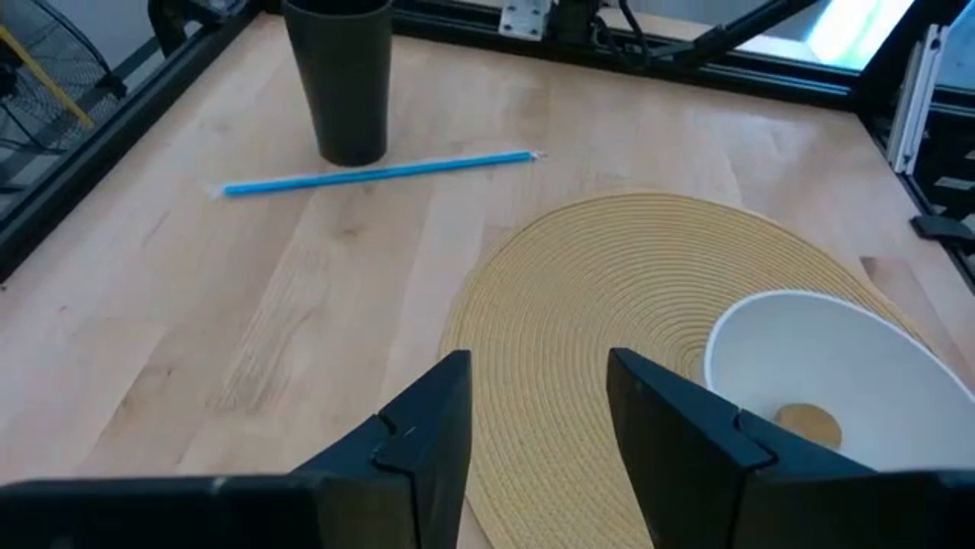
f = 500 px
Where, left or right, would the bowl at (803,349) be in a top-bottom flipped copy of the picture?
right
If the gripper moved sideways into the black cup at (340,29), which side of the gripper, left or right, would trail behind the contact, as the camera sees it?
right
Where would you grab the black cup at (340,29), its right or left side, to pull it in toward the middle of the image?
right
